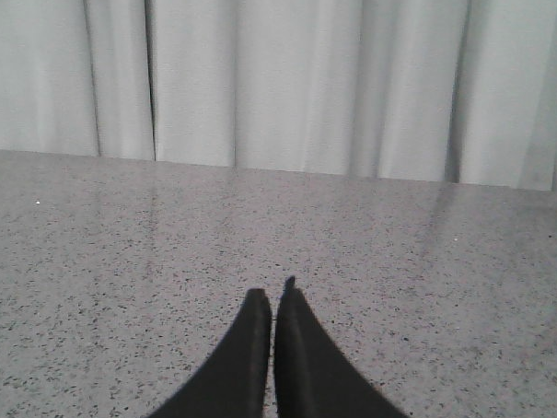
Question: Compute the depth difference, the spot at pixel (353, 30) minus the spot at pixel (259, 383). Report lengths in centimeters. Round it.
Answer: 47 centimetres

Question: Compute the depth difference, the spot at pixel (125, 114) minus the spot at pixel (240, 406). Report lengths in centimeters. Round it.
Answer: 53 centimetres

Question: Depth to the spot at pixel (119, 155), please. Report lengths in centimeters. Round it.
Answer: 62 centimetres

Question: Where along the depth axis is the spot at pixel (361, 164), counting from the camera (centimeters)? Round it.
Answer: 64 centimetres

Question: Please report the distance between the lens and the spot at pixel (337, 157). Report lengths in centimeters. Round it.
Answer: 61 centimetres

